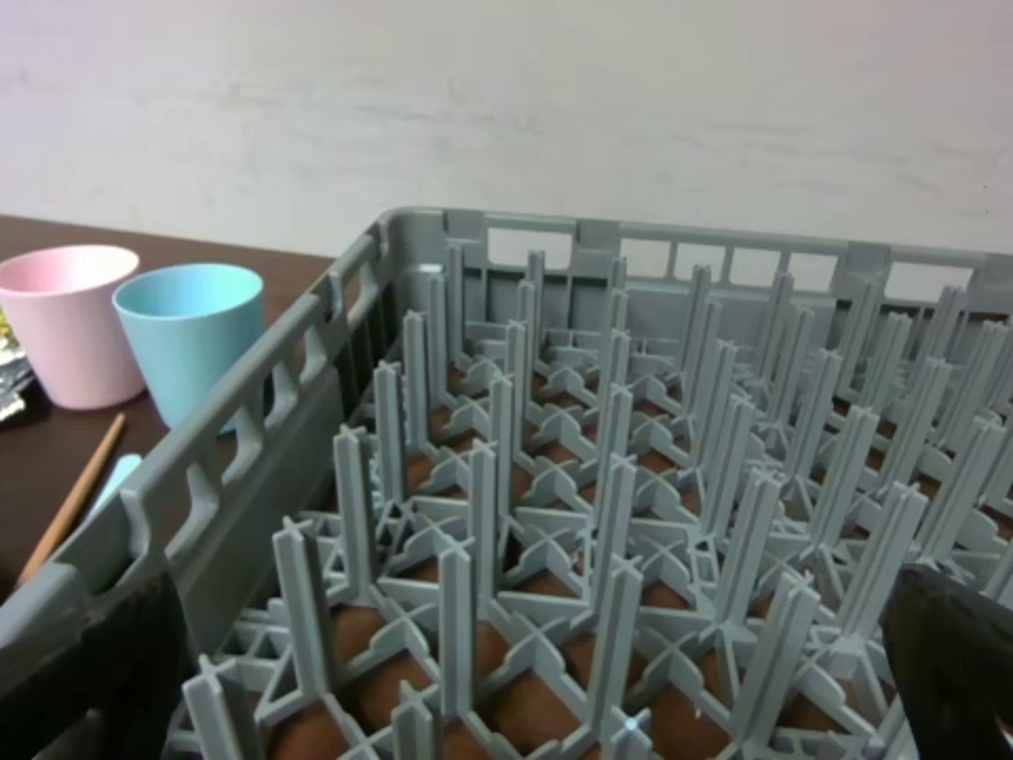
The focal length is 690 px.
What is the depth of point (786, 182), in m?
0.547
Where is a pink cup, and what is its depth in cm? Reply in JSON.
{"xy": [91, 351], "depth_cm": 39.0}
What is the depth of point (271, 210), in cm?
65.6
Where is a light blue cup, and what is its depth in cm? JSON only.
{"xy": [186, 330], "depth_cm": 35.4}
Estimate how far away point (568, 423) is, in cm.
40.5
